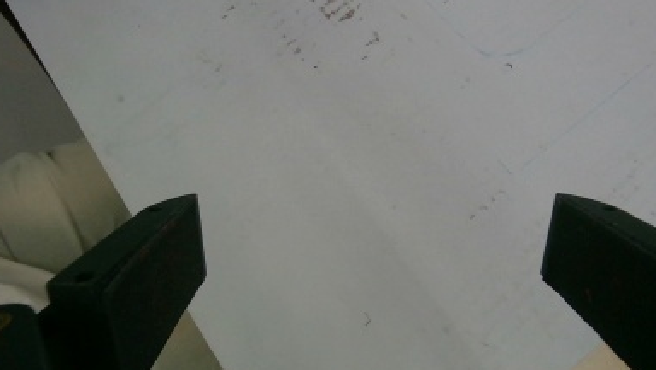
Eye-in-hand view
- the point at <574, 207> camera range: 3.3 in.
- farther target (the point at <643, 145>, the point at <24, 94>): The point at <24, 94>.
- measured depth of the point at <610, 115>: 11.0 in.
